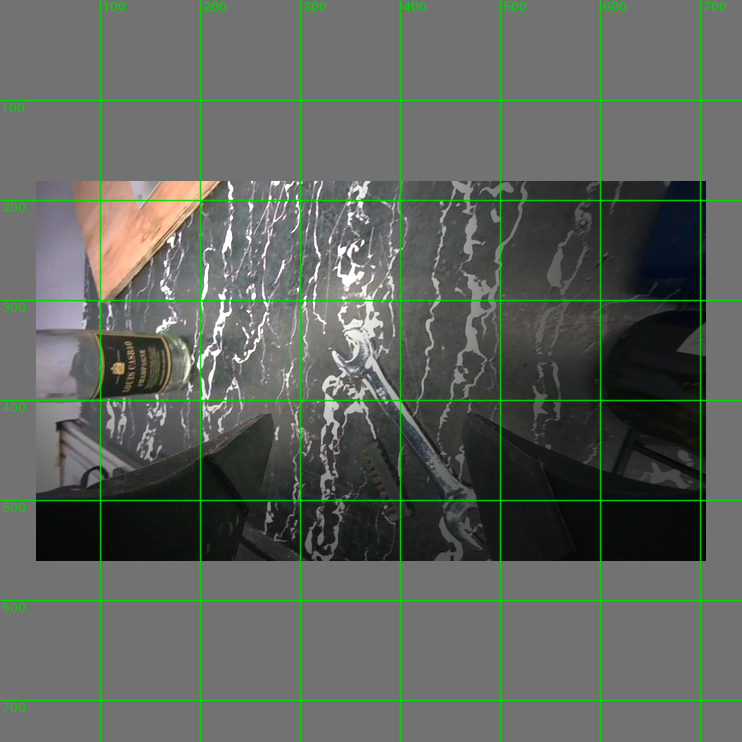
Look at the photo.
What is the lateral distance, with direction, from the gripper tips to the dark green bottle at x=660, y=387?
154 millimeters right
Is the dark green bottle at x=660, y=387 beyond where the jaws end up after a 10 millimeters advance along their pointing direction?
yes
